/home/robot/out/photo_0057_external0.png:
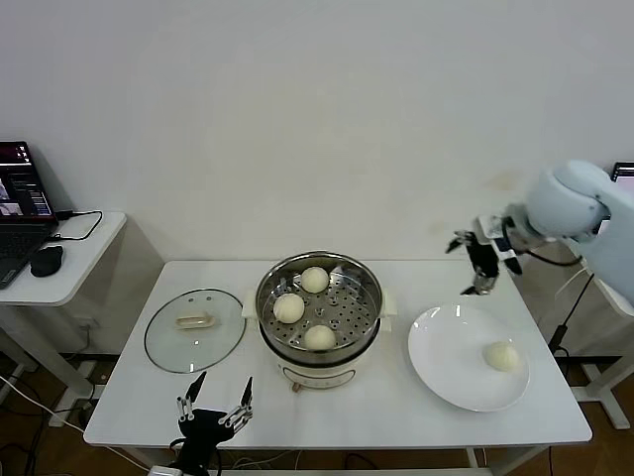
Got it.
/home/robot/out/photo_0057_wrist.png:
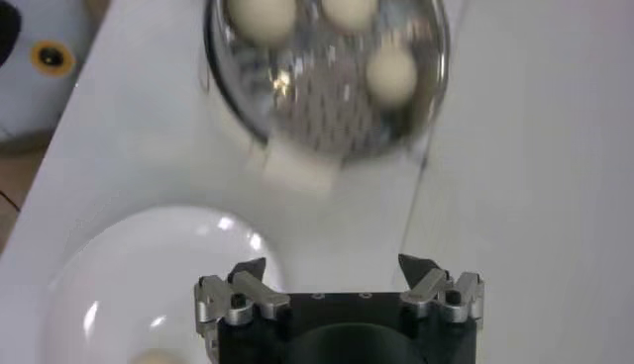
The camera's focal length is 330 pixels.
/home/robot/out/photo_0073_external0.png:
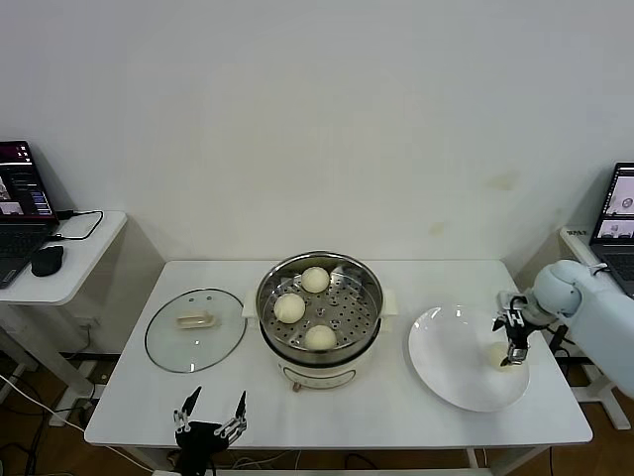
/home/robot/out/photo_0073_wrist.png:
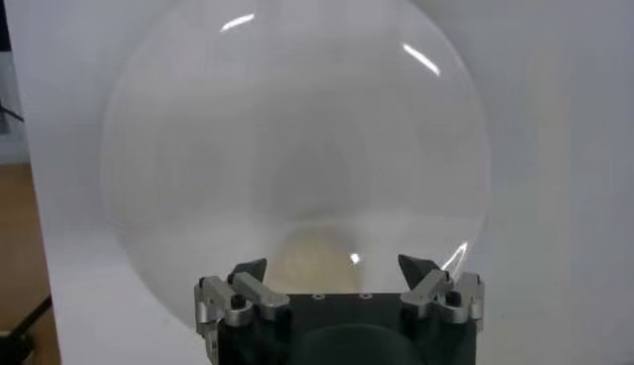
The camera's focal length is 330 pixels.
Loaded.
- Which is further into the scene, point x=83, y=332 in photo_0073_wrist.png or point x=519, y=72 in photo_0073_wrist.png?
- Point x=519, y=72 in photo_0073_wrist.png is farther.
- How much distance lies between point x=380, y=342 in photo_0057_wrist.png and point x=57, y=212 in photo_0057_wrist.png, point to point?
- Best guess: 0.459 m.
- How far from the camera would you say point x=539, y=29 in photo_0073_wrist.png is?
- Around 0.312 m.
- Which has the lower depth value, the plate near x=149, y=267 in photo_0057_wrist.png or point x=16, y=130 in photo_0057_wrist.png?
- The plate near x=149, y=267 in photo_0057_wrist.png, I think.
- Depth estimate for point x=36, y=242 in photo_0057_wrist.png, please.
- 0.403 m, roughly.
